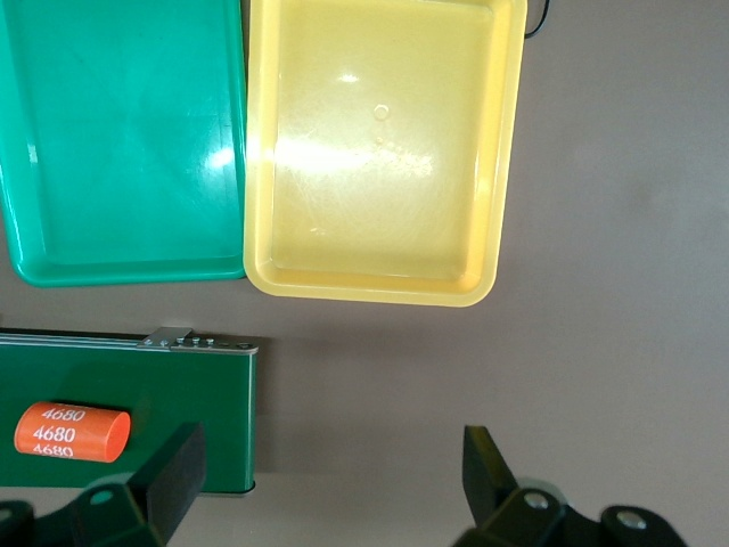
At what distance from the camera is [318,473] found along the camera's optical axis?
52.9 centimetres

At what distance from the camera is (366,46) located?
1.471 ft

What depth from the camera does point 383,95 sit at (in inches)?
18.00

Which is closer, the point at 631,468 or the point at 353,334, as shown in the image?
the point at 353,334

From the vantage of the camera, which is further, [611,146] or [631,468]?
[631,468]

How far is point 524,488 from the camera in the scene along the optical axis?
11.2 cm

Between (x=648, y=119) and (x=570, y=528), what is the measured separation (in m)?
0.509

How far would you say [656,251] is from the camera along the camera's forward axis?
1.639 ft

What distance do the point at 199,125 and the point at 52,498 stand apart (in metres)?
0.476

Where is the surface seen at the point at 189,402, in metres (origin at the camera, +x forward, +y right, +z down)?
(0.436, -0.177, 0.126)

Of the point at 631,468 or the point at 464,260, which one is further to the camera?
the point at 631,468

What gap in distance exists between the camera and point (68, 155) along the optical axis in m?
0.456

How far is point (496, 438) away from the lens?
1.742 feet

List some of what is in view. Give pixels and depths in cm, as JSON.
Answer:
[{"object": "yellow tray", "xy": [376, 278], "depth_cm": 48.4}, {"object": "green tray", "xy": [114, 268], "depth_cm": 46.7}]

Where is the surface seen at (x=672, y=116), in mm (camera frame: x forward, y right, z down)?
(475, 332, -173)

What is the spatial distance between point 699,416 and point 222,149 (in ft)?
2.110

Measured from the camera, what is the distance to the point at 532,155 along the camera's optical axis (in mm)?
475

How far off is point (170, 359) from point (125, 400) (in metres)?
0.063
